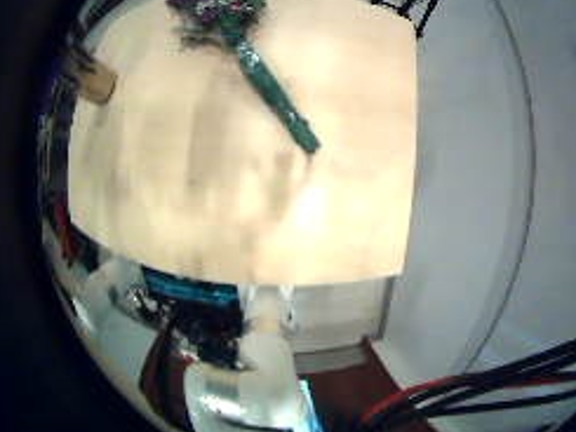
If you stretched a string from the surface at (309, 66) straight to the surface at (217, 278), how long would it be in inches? Roughly 19.9 inches.
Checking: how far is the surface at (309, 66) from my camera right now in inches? Roughly 11.6 inches.
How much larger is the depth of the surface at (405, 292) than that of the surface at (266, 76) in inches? Roughly 29.5 inches.
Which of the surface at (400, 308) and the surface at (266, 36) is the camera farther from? The surface at (400, 308).
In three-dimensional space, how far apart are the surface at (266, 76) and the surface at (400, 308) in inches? Roughly 57.8 inches.
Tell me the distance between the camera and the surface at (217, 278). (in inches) Roughly 16.2 inches.
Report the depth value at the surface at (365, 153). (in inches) Roughly 13.3 inches.
